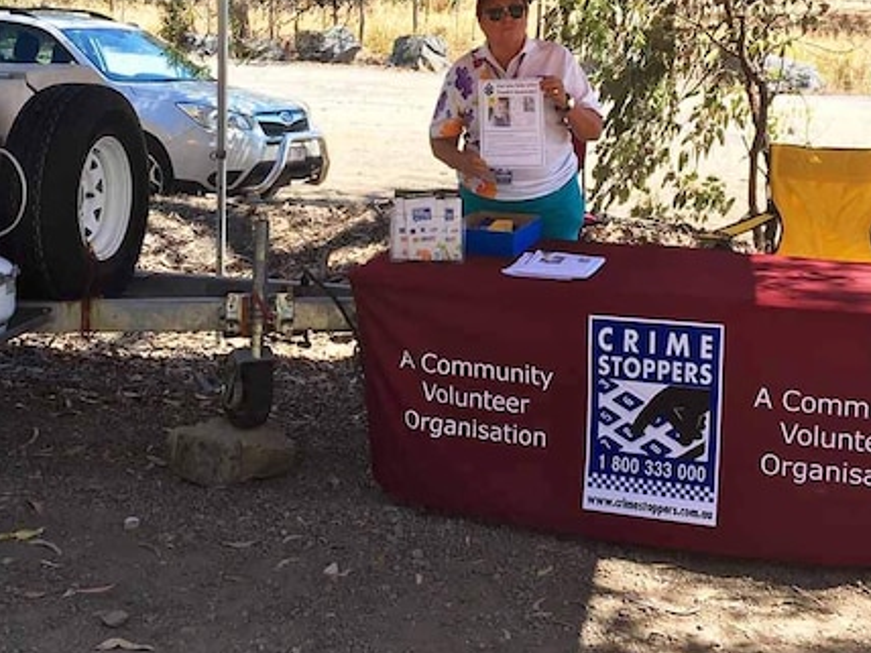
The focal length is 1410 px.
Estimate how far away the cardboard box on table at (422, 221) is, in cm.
443.4
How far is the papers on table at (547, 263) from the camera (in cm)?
433.2
